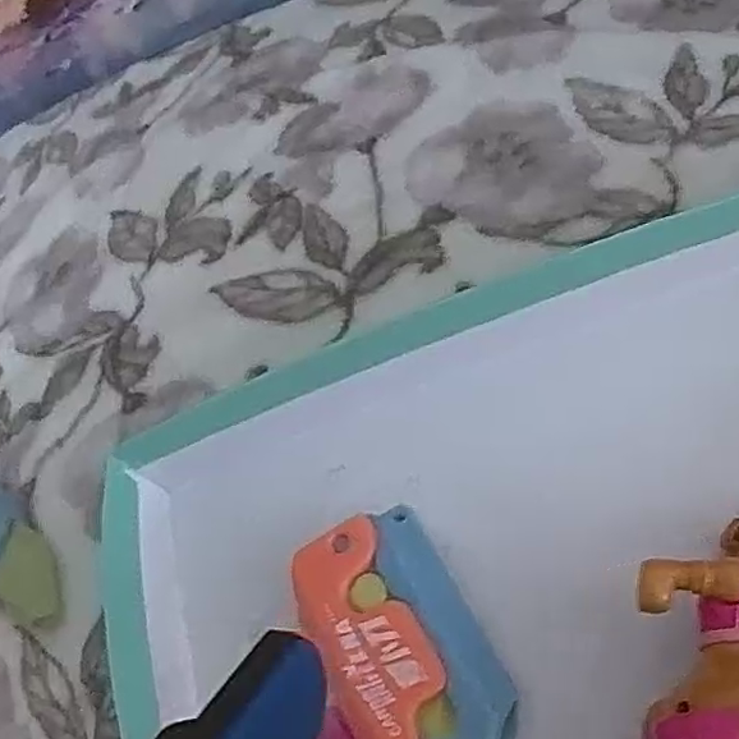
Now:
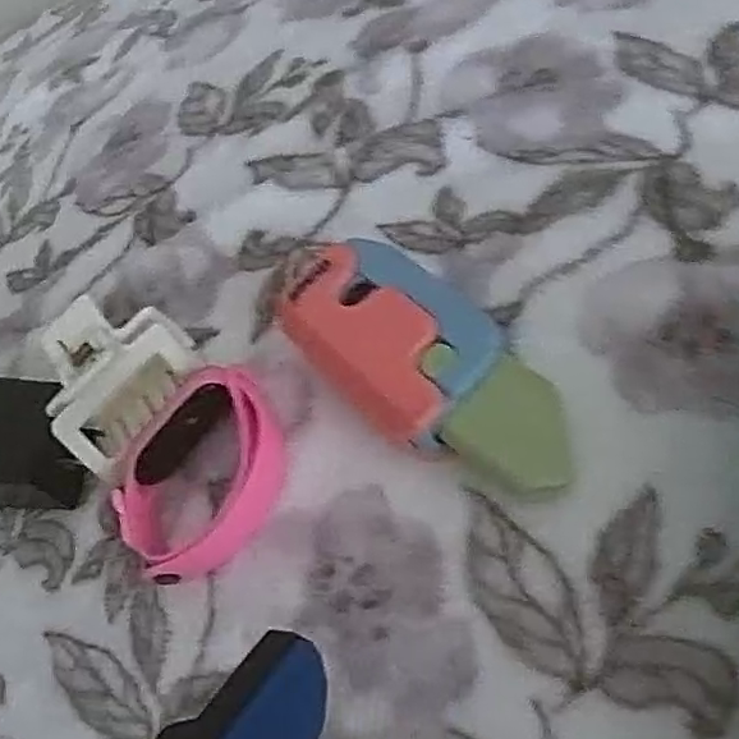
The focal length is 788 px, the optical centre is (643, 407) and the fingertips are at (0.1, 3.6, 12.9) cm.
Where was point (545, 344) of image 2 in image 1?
[47, 507]
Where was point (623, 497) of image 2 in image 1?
[93, 616]
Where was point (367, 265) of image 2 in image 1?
out of view
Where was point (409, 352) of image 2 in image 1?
out of view
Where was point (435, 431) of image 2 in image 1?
out of view
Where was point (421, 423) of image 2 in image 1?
out of view
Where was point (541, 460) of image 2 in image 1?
[38, 599]
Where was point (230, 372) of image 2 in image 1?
out of view
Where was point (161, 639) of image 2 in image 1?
out of view
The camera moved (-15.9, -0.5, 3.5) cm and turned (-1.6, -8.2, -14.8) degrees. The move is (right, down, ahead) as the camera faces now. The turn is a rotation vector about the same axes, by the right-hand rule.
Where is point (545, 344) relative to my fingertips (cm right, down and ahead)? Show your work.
Same point in image 1: (47, 507)
Lens distortion: too large to triangulate
Depth by eye ≈ 22.3 cm
Right of the camera = (x − centre x) × depth ÷ focal length = (545 − 643) × 22.3 ÷ 788 = -2.8 cm
Down from the camera = (y − centre y) × depth ÷ focal length = (344 − 407) × 22.3 ÷ 788 = -1.8 cm
Offset = (right, down, depth) − fingertips = (-2.8, -1.8, 22.3) − (0.1, 3.6, 12.9) = (-2.9, -5.4, 9.4) cm
Would closing now pinch that exact spot? no
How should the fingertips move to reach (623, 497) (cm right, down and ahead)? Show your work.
Same point in image 1: (93, 616)
Lens distortion: too large to triangulate
Depth by eye ≈ 20.1 cm
Right of the camera = (x − centre x) × depth ÷ focal length = (623 − 643) × 20.1 ÷ 788 = -0.5 cm
Down from the camera = (y − centre y) × depth ÷ focal length = (497 − 407) × 20.1 ÷ 788 = 2.3 cm
Offset = (right, down, depth) − fingertips = (-0.5, 2.3, 20.1) − (0.1, 3.6, 12.9) = (-0.6, -1.3, 7.2) cm
Would closing now pinch that exact spot? no
